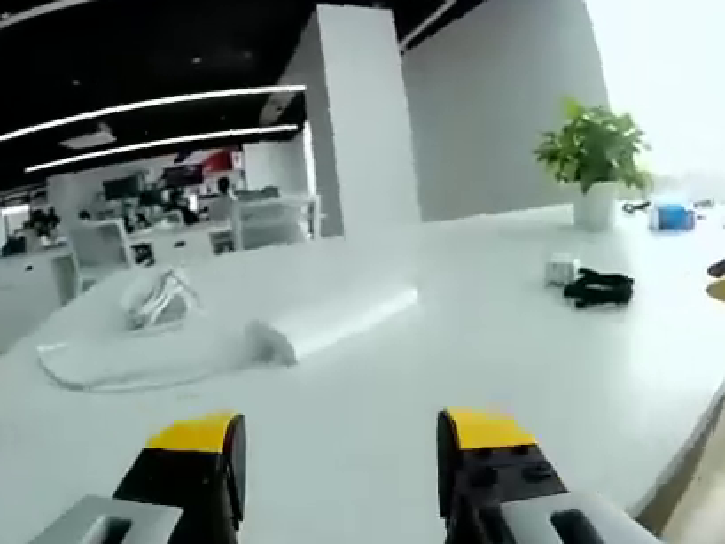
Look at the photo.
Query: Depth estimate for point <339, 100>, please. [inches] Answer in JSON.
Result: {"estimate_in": 108.4}
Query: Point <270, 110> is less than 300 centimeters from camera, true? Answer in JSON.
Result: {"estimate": false}
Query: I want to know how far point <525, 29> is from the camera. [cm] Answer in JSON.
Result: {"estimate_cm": 223.1}
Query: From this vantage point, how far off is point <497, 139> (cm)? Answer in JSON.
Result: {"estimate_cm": 286.7}
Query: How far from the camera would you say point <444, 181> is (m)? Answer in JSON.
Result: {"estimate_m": 3.621}
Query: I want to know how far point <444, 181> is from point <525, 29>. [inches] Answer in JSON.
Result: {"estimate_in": 68.2}
